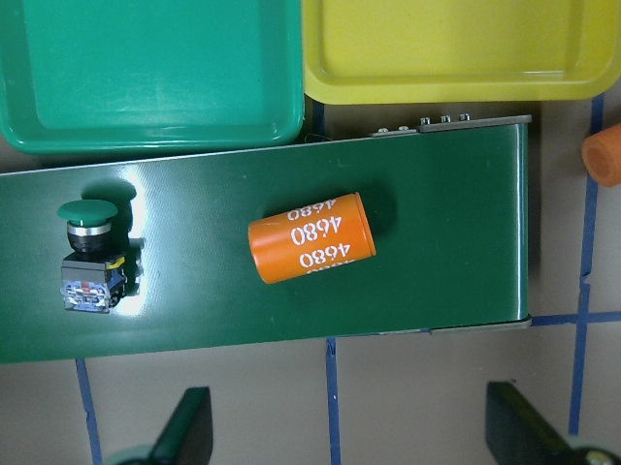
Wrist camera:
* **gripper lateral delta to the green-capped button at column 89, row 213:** Left: 16.9 centimeters
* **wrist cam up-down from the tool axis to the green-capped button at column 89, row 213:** Up: 5.3 centimeters
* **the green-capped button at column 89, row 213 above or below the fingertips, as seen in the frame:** Above
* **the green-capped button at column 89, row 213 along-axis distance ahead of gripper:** 16.4 centimeters
